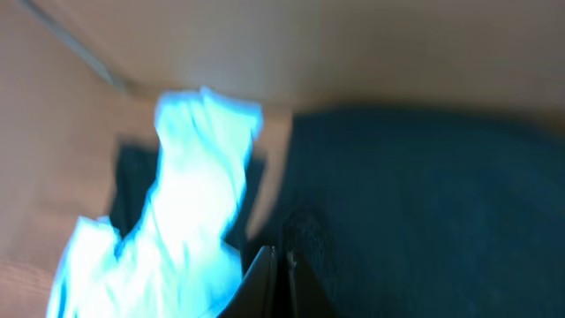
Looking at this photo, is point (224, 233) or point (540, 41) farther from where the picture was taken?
Point (224, 233)
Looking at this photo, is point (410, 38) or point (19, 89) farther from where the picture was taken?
Point (19, 89)
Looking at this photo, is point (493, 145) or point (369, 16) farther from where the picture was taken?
Point (493, 145)
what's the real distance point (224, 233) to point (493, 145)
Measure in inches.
18.1 inches
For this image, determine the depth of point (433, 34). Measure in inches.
11.9 inches
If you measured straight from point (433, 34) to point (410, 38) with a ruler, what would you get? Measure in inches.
0.9 inches
